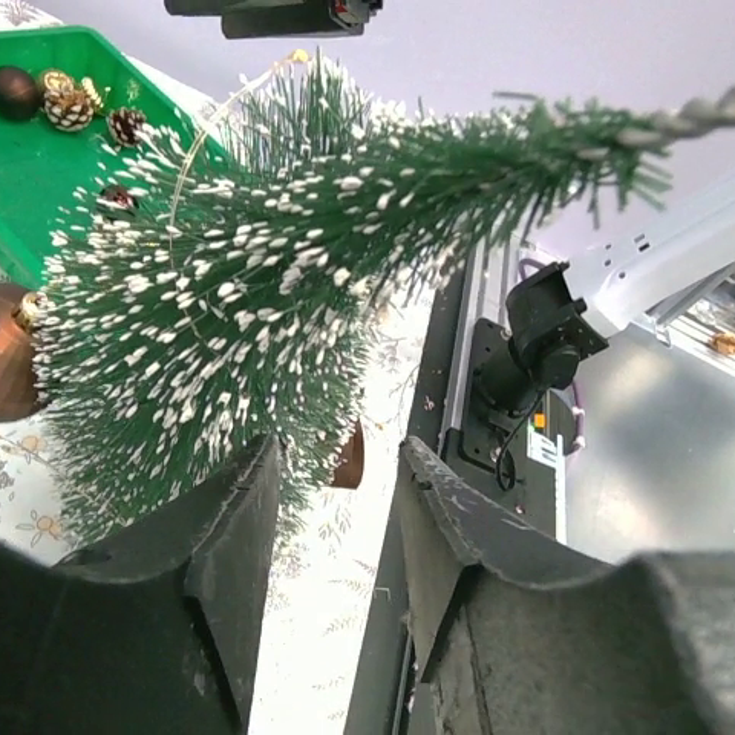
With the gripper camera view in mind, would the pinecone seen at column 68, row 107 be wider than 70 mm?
No.
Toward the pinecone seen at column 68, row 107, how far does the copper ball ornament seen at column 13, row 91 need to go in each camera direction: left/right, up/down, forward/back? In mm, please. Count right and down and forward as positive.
(40, 4, 29)
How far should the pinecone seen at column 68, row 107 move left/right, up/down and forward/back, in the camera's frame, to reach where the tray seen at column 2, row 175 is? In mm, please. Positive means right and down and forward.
(-37, 85, -51)
